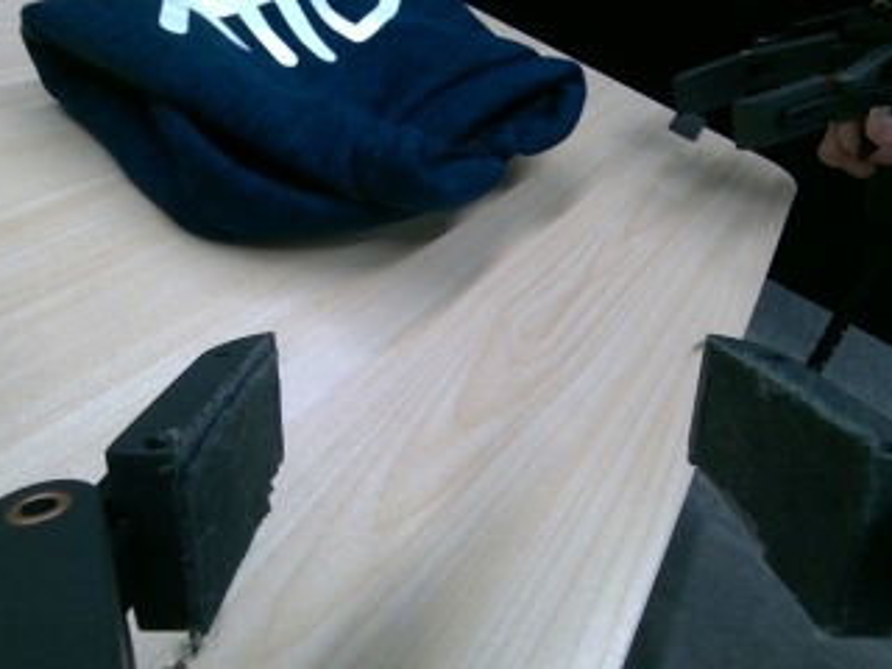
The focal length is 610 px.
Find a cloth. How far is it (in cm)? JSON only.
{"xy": [296, 118], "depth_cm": 20.6}
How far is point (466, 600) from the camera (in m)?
0.150
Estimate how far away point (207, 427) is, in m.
0.072
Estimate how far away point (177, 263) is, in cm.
20.2
